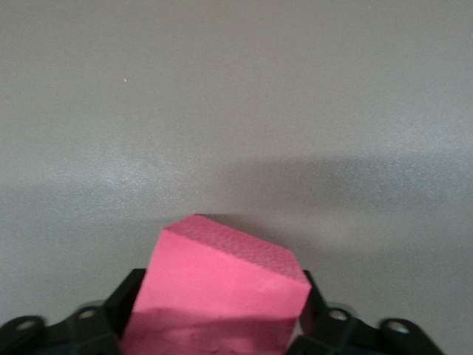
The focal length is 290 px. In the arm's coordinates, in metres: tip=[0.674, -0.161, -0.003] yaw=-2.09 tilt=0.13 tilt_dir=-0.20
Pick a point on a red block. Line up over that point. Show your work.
Red block: at (222, 288)
Spot straight below the gripper: (220, 289)
Error right in the image ≈ 0.007 m
Error up in the image ≈ 0.021 m
Image right, in the arm's axes = (cos(yaw), sin(yaw)) = (cos(-2.09), sin(-2.09)) = (-0.496, -0.868)
Image up, in the arm's axes = (-sin(yaw), cos(yaw)) = (0.868, -0.496)
Move = error right * image right + error up * image up = 0.007 * (-0.496, -0.868) + 0.021 * (0.868, -0.496) = (0.015, -0.016) m
Goal = tip + move = (0.674, -0.161) + (0.015, -0.016) = (0.689, -0.177) m
Distance to move = sqrt(0.015^2 + (-0.016)^2) = 0.022 m
Already lined up (within 0.02 m)? 0.022 >= 0.02, so no
